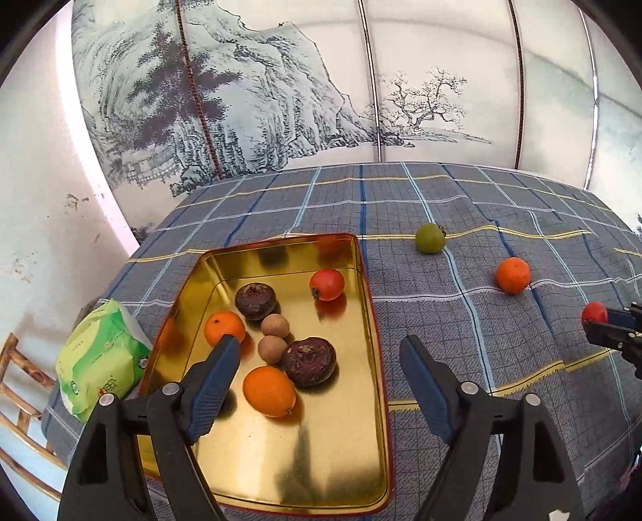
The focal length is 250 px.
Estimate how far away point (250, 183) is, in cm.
56.8
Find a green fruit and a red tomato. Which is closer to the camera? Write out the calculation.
Green fruit: at (429, 237), depth ≈ 26.8 cm
Red tomato: at (326, 283), depth ≈ 23.2 cm
Depths: 23.2 < 26.8
Answer: red tomato
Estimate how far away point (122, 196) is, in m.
0.695
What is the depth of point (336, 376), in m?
0.188
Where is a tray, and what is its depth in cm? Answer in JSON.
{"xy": [322, 460], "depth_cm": 13.7}
